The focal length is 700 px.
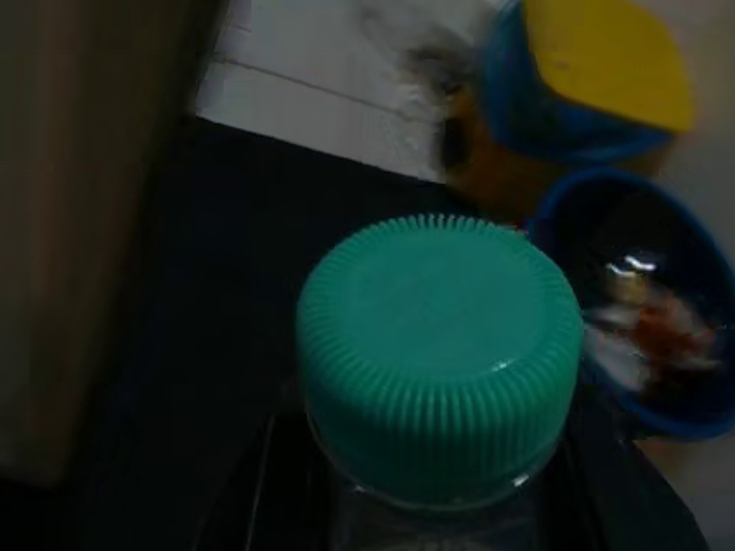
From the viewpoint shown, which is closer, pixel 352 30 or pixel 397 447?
pixel 397 447

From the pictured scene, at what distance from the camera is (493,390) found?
6.5 cm

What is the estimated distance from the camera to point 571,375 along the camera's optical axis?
71 millimetres

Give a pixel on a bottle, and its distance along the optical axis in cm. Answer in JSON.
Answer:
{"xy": [435, 404], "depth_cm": 6.4}

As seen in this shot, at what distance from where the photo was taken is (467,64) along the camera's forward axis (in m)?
1.021

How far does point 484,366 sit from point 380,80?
0.937 metres

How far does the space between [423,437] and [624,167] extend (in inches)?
33.64

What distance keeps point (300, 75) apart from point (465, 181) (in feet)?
0.842

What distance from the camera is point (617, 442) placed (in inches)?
3.22

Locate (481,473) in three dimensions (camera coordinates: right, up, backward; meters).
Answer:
(0.011, -0.020, -0.071)

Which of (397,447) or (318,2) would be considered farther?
(318,2)

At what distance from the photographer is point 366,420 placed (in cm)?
6.6

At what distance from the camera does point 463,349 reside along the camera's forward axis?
6.7 cm

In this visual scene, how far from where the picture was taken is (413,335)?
68mm

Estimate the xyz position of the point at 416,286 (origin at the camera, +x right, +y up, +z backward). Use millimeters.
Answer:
(5, -1, -73)

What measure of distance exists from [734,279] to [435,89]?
1.528 ft

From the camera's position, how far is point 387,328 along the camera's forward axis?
2.70 inches
